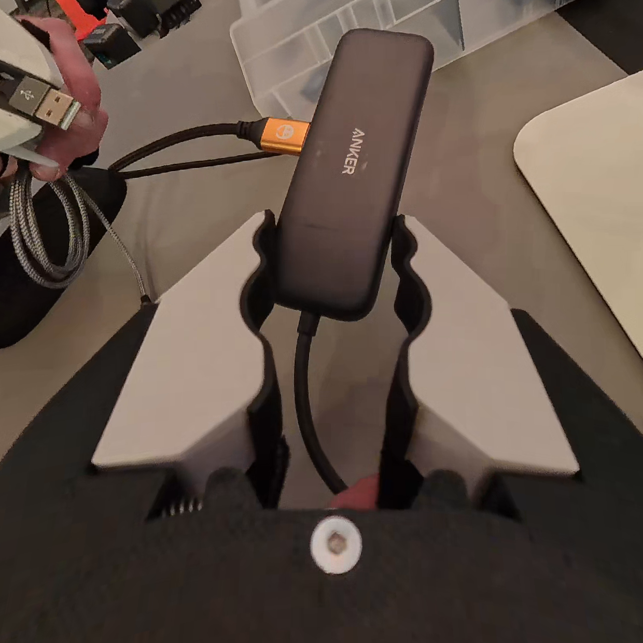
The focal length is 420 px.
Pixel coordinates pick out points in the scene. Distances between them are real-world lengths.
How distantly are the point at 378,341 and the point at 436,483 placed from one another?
0.537ft

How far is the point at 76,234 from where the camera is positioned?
0.315 m

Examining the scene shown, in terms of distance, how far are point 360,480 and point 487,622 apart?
0.526 feet

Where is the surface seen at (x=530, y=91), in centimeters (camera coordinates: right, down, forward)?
(13.4, -14.8, 24.1)

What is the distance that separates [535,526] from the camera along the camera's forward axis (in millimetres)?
59

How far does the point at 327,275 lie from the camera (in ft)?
0.454

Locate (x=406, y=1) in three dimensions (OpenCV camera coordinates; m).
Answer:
(0.053, -0.201, 0.230)

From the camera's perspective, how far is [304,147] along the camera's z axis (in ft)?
0.480

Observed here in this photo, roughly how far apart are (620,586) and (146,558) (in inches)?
2.20

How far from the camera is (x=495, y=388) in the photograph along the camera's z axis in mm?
76

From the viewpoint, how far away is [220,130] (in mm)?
196

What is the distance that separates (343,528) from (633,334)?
0.174 metres

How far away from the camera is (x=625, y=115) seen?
206 millimetres

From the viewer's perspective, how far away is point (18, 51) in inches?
6.01

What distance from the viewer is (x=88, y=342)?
1.068 feet

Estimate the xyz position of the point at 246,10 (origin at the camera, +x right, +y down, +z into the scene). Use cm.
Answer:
(-6.8, -28.6, 34.1)
